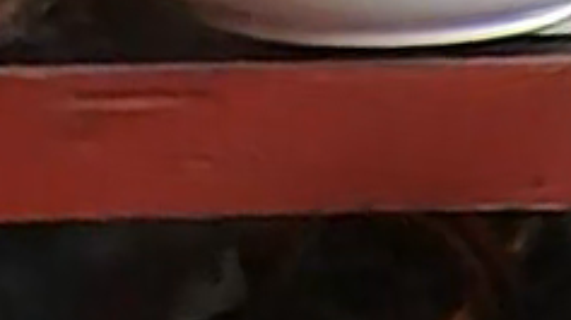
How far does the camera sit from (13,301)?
0.626 metres

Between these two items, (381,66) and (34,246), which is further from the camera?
(34,246)

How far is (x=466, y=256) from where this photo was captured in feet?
1.864

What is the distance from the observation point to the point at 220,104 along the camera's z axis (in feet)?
1.455

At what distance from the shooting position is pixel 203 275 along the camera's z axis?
62.2 cm

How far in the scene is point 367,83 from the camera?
1.442ft

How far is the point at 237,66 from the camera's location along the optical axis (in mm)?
440

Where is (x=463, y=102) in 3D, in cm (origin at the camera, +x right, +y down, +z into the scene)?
(5.5, -1.8, 43.8)

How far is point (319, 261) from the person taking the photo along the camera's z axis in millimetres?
596

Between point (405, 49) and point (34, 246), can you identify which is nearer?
point (405, 49)

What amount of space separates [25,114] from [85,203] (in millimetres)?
33

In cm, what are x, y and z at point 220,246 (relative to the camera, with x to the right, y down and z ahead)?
(-2.8, 3.7, 61.4)

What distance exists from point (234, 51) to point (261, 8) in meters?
0.044

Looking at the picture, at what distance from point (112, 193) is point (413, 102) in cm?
9.7

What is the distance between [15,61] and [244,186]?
0.255ft

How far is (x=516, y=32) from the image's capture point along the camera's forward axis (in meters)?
0.437

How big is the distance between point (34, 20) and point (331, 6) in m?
0.120

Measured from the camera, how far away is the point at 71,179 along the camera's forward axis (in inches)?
17.76

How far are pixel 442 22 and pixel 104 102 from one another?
0.104 metres

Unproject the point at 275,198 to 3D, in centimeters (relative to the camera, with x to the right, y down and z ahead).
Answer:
(-0.3, 1.2, 43.3)
